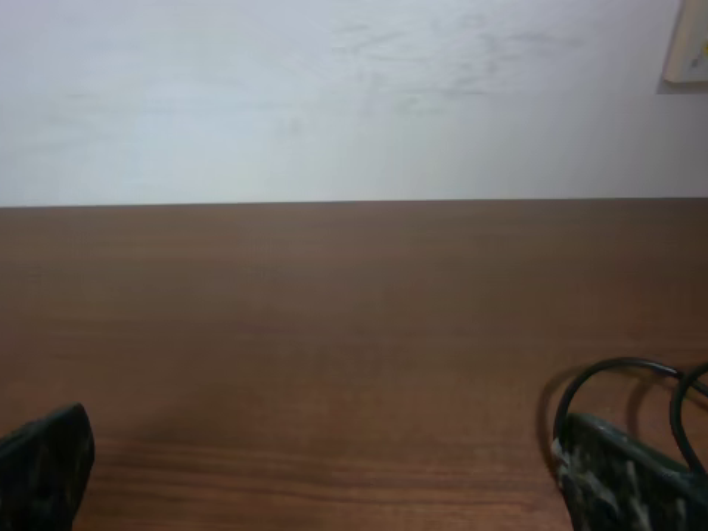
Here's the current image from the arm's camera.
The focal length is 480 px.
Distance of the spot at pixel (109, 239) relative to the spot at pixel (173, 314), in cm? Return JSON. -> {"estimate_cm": 20.0}
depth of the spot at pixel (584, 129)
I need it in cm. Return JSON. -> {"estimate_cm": 58.0}
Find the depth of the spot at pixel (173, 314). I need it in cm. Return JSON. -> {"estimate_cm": 42.1}
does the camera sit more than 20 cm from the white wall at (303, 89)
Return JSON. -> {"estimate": true}
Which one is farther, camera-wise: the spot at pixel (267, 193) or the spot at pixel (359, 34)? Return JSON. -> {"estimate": "spot at pixel (267, 193)"}
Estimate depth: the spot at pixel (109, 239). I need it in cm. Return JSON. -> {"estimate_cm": 55.4}
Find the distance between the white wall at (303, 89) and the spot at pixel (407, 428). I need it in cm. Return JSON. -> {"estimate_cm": 41.4}
